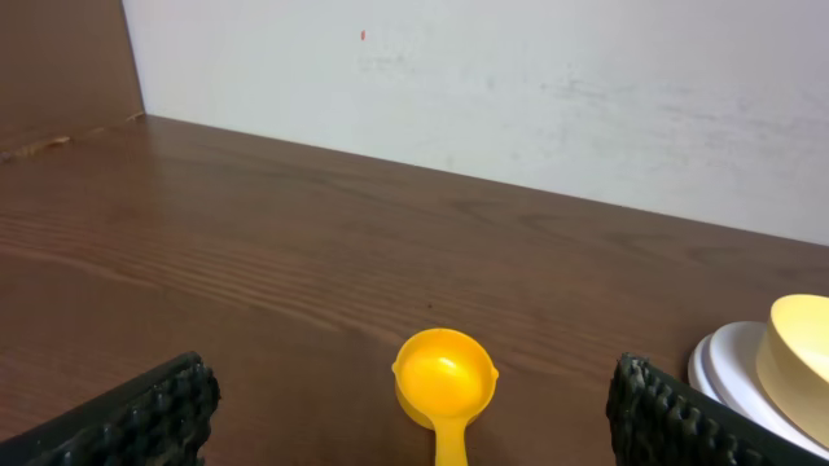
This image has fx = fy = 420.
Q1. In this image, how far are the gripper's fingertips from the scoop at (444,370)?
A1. 0.216 meters

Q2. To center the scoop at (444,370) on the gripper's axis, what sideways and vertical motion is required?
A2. right: 0.020 meters, then down: 0.148 meters

